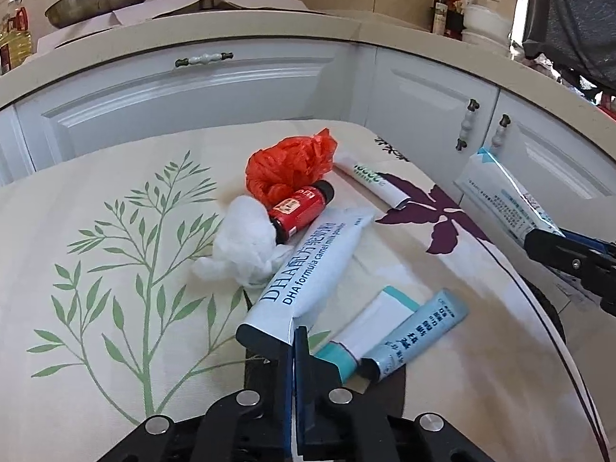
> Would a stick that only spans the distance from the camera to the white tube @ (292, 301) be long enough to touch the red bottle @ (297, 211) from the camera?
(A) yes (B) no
(B) no
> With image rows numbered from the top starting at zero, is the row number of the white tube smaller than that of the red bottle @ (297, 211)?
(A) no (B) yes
(A) no
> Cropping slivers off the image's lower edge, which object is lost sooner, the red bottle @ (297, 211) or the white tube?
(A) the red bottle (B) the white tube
(B) the white tube
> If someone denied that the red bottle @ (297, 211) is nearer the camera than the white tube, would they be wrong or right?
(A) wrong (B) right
(B) right
